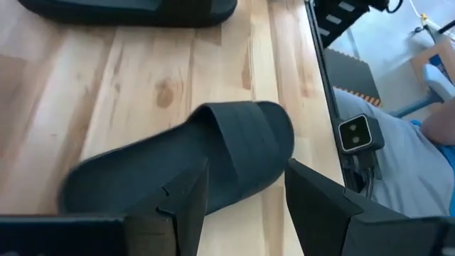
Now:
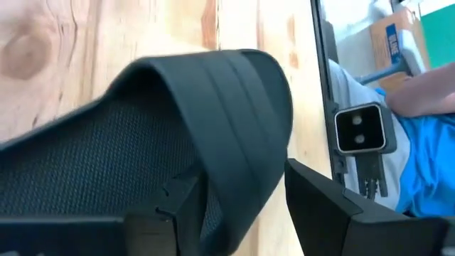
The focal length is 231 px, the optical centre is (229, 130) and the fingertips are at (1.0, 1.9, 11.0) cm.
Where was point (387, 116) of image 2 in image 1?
[372, 122]
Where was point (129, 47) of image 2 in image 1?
[205, 91]
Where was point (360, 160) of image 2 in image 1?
[361, 157]
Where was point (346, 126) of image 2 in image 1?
[346, 133]
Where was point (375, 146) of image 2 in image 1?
[365, 143]
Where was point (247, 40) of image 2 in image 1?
[270, 83]
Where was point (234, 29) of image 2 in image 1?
[261, 77]
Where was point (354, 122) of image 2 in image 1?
[351, 129]
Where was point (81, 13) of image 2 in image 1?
[184, 77]
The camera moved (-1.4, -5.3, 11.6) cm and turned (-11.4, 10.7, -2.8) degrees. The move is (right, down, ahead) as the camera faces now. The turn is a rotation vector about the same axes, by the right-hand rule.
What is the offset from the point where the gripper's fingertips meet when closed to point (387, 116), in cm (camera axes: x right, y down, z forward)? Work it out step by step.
In image 1: (372, 122)
Lens distortion: small
Without the rotation = (372, 122) rotated by (11.4, -10.7, 2.8) degrees = (322, 83)
Disparity in x = 322 − 387 = -65 px
Pixels from centre = 322 − 229 = 93 px
Depth = (focal length × move right − pixels from centre × move ahead) / disparity = (231 × (-1.4) − 93 × 11.6) / (-65) = (-323.4 − 1078.8) / (-65) = -1402.2 / (-65) = 21.6 cm
Right of the camera ≈ 15.0 cm
Down from the camera ≈ -1.2 cm
From the fingertips = (right, down, depth) − fingertips = (15.0, -1.2, 21.6) − (1.0, 1.9, 11.0) = (14.0, -3.1, 10.6) cm
Would closing now pinch that exact spot? no
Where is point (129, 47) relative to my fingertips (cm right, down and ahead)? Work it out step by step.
In image 1: (205, 91)
Lens distortion: small
Without the rotation = (205, 91) rotated by (11.4, -10.7, 2.8) degrees = (160, 36)
Disparity in x = 160 − 129 = 31 px
Pixels from centre = 160 − 229 = -69 px
Depth = (focal length × move right − pixels from centre × move ahead) / disparity = (231 × (-1.4) − (-69) × 11.6) / 31 = (-323.4 − (-800.4)) / 31 = 477 / 31 = 15.4 cm
Right of the camera = (x − centre x) × depth / focal length = (129 − 229) × 15.4 / 231 = -6.7 cm
Down from the camera = (y − centre y) × depth / focal length = (47 − 130) × 15.4 / 231 = -5.5 cm
From the fingertips = (right, down, depth) − fingertips = (-6.7, -5.5, 15.4) − (1.0, 1.9, 11.0) = (-7.7, -7.4, 4.4) cm
Would closing now pinch that exact spot? no
